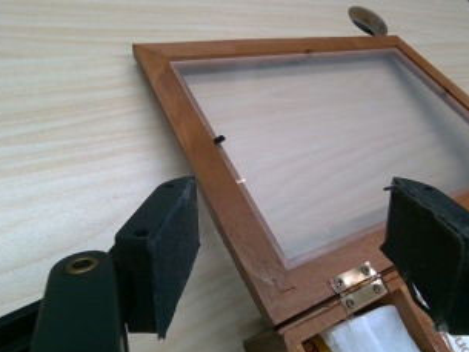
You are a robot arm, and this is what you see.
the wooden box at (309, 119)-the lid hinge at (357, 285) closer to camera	lid hinge
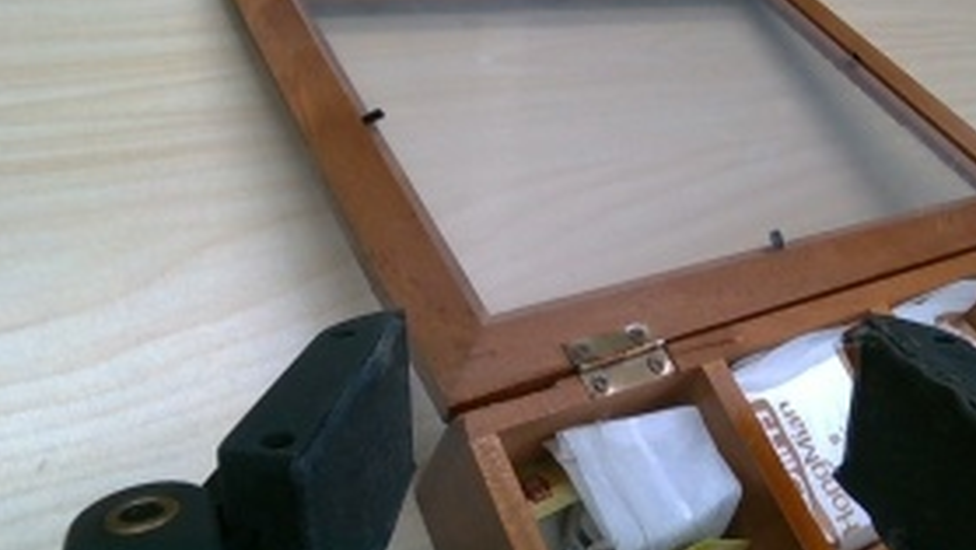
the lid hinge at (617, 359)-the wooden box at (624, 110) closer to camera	lid hinge
